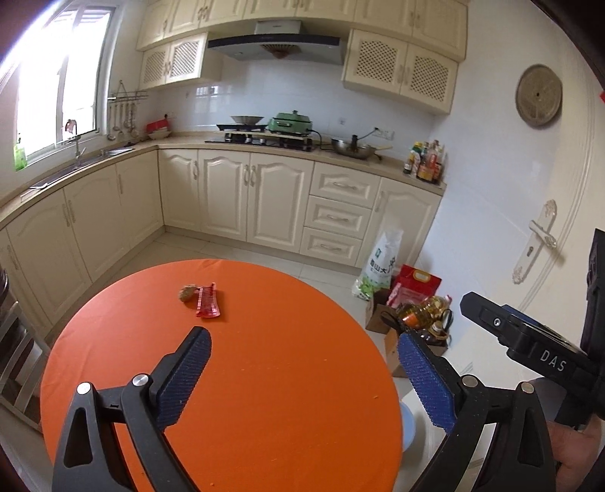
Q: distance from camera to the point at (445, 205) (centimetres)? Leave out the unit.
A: 113.3
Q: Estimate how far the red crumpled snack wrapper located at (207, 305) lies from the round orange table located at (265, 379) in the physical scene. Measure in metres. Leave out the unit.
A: 0.154
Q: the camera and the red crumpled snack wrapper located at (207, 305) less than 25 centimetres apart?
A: no
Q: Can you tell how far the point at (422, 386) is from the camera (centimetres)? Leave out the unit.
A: 8.1
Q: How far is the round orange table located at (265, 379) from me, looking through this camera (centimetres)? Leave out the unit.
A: 27.4
